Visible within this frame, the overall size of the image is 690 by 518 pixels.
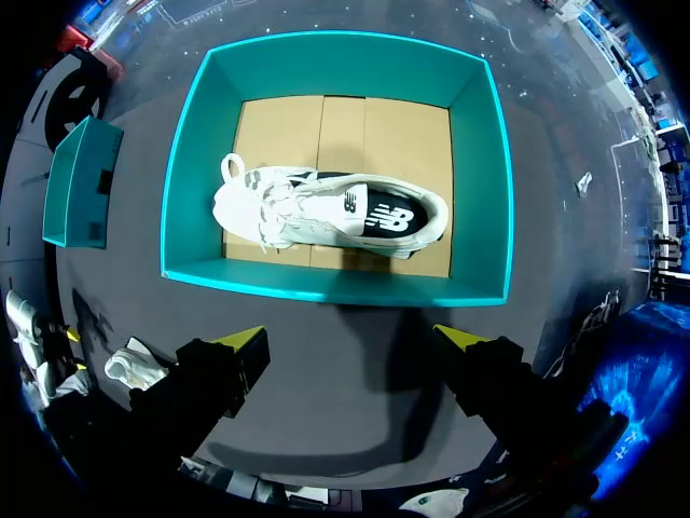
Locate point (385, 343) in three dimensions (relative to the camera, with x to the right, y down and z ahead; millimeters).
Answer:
(55, 148, 331)

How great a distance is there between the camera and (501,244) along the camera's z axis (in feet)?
0.668

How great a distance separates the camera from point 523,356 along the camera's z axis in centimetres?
34.2

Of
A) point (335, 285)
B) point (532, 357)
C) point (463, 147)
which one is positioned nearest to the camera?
point (335, 285)

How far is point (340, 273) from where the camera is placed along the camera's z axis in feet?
0.960

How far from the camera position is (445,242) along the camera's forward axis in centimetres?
32.6

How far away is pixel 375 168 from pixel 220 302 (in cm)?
32.4

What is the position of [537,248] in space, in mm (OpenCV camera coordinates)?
(362, 1, 333)

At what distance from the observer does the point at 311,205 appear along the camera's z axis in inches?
8.97

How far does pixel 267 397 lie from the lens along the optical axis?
331mm

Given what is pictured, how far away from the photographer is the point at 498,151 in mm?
201

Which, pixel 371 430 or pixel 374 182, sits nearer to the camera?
pixel 374 182

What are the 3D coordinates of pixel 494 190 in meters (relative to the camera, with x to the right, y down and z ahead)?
(0.164, -0.066, 0.217)

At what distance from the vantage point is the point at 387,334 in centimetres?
33.1

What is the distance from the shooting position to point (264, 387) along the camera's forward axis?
33.0 centimetres

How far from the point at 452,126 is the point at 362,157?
16.5 cm

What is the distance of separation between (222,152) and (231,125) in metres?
0.052

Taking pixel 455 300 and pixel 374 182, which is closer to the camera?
pixel 455 300

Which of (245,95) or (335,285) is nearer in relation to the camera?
(335,285)

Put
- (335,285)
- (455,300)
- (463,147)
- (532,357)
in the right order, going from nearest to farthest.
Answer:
(455,300) → (335,285) → (463,147) → (532,357)

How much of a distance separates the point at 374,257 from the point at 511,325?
302mm

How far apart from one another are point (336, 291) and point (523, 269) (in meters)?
0.360

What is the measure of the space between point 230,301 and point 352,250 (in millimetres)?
212
